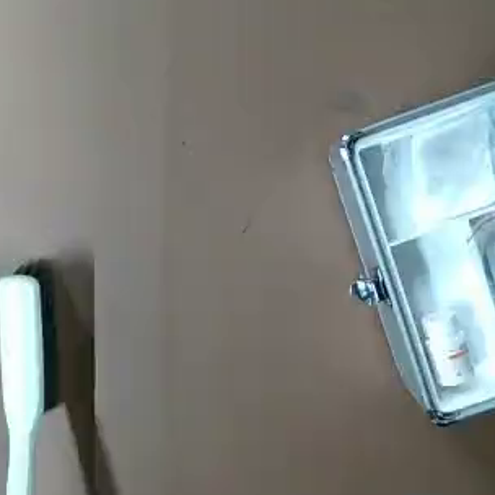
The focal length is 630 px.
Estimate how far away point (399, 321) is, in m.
0.511
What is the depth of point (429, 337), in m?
0.522
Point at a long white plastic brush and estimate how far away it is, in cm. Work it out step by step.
Location: (20, 302)
Edges: (3, 390), (45, 388)
Size in the image = sqrt((45 - 3)^2 + (390 - 388)^2) = 42 px
Real size ≈ 4.2 cm
Depth = focal length * real size / size in the image = 630 * 4.2 / 42 = 63.0 cm
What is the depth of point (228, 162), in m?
0.606
